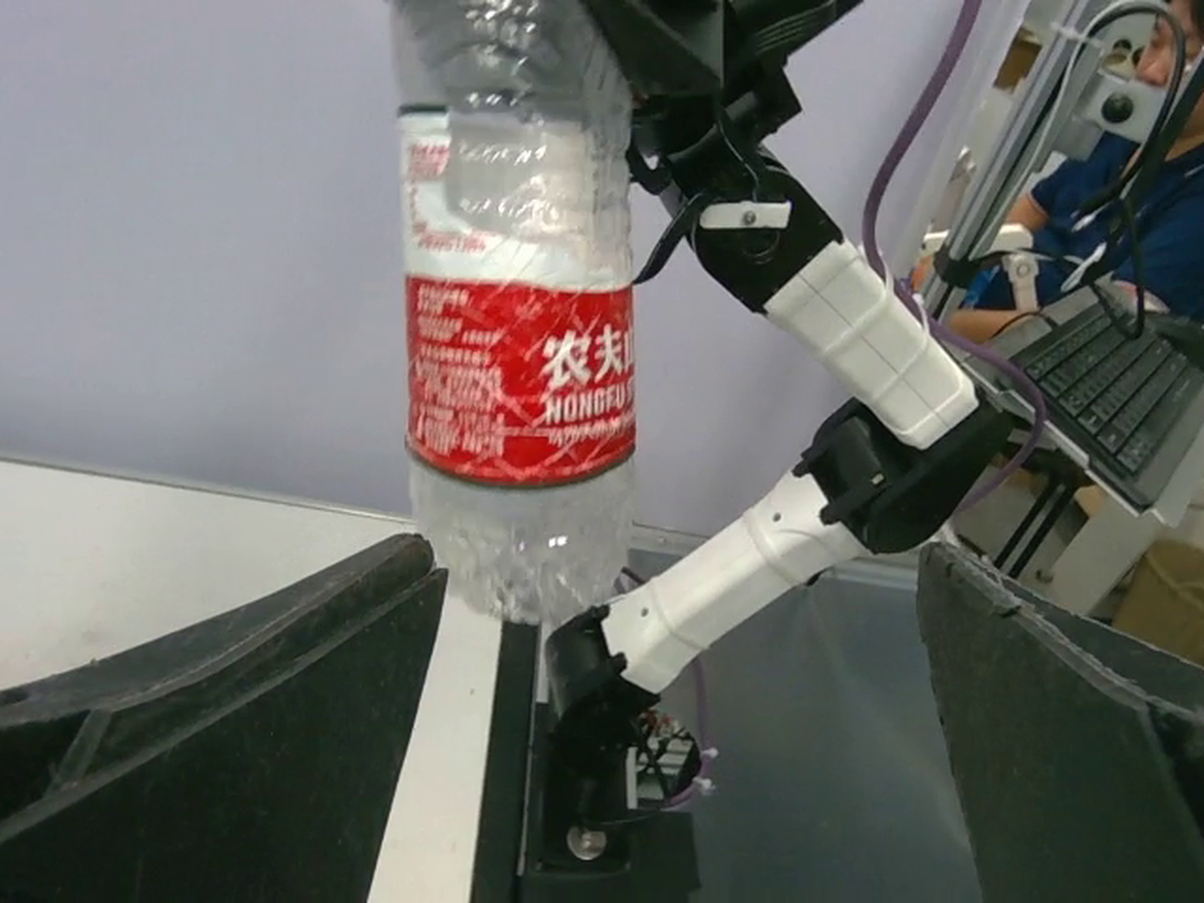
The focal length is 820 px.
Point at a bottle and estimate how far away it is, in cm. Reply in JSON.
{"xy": [514, 89], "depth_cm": 17.4}
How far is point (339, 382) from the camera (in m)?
0.80
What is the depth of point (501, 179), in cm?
17.5
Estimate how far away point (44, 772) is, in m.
0.06
